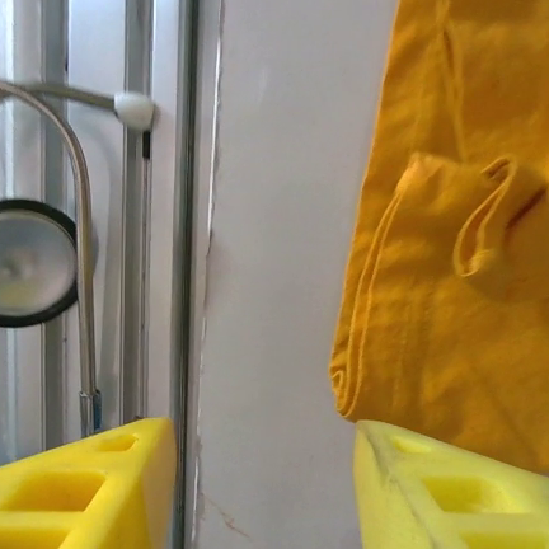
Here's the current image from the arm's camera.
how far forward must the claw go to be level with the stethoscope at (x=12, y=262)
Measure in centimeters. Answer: 8.1
